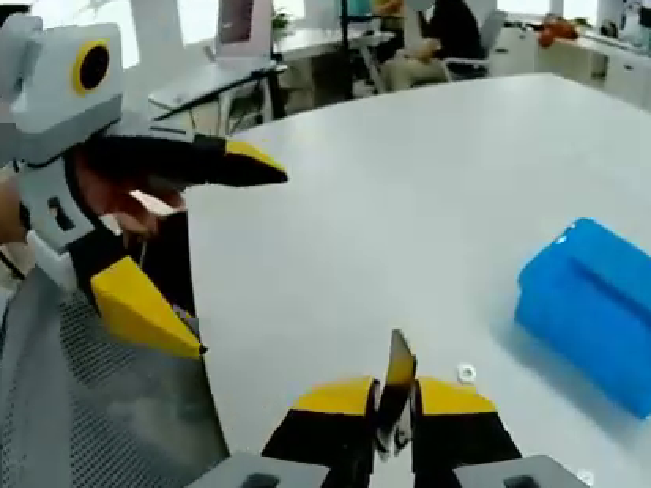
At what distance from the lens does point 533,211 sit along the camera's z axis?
0.341 metres

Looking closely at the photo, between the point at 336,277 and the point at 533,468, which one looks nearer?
the point at 533,468

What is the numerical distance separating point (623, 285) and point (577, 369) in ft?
0.342

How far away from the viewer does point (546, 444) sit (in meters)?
0.162

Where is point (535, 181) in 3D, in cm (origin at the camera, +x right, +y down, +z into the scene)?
(28.6, -8.4, 38.7)

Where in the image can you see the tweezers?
(398, 366)

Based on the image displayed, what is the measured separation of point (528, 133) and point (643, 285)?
0.406m

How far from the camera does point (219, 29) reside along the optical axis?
0.807m

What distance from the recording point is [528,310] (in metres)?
0.223

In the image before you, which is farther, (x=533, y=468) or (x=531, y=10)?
(x=531, y=10)

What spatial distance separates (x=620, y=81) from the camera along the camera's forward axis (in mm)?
1527

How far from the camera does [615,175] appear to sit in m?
0.366

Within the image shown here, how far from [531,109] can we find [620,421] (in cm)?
67.8

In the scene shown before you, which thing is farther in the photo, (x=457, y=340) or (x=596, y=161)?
(x=596, y=161)

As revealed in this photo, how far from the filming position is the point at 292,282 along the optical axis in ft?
1.081

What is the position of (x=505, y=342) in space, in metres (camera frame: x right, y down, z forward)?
(0.141, 0.083, 0.233)

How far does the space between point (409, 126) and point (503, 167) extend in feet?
0.704

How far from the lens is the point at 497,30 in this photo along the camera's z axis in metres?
1.486
